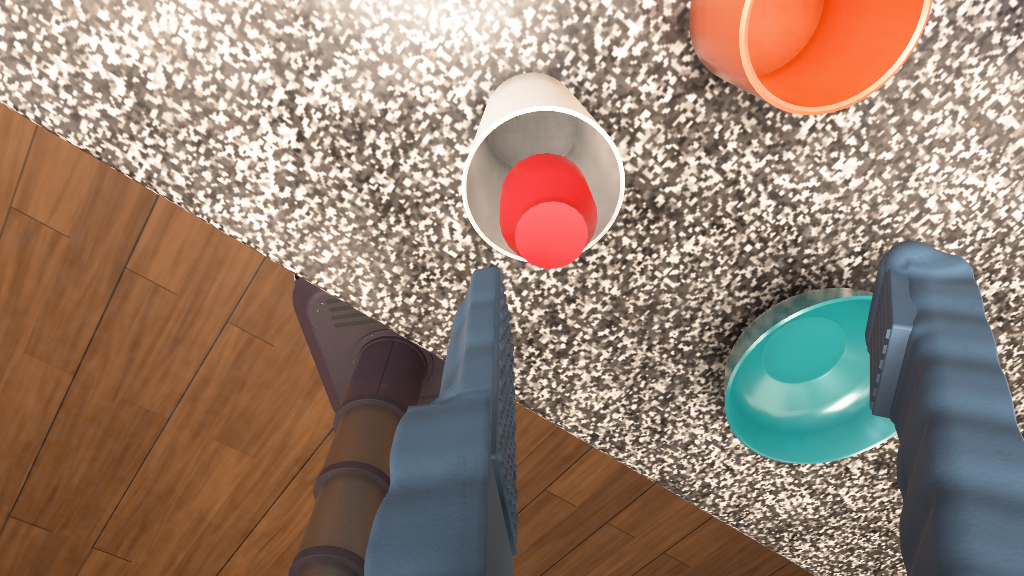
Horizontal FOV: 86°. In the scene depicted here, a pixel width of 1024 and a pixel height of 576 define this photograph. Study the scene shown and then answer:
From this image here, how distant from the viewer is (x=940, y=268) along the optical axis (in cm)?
15.4

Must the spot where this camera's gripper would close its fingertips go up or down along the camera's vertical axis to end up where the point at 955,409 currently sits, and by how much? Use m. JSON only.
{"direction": "down", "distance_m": 0.017}

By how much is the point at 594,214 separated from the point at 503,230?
37 millimetres

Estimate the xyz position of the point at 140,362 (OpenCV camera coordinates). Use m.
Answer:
(-1.068, 0.214, 1.581)

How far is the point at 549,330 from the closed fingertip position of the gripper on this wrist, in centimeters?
26.2

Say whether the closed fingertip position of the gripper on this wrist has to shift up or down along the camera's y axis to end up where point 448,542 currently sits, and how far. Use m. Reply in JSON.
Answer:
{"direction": "down", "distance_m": 0.037}

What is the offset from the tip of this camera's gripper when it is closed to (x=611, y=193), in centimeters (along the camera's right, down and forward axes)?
(5.1, -5.4, 6.9)

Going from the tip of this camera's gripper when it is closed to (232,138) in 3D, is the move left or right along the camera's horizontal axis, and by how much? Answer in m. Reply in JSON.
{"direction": "left", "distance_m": 0.193}

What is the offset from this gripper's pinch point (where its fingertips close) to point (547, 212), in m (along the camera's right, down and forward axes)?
(0.014, -0.035, 0.002)

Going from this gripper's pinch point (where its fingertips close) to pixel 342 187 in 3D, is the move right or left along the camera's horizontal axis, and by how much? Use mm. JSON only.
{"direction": "left", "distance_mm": 122}

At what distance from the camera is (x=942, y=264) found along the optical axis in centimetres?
15.5

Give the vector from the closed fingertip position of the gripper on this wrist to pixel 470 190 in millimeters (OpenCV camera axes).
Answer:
(-19, -56, 68)

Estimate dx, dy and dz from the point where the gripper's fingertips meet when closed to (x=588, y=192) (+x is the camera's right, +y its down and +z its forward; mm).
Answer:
(32, -45, 14)

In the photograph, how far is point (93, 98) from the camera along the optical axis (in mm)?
369

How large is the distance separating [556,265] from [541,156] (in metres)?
0.05

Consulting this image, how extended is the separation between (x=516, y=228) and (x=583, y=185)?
0.03 m

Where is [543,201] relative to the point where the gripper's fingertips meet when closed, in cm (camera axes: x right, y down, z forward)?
(1.3, -3.9, 0.1)

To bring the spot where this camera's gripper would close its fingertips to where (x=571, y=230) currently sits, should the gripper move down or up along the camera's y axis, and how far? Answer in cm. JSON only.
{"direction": "up", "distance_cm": 2.9}

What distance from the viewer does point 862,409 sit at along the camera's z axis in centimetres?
46.9

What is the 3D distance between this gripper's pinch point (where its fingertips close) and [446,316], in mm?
257
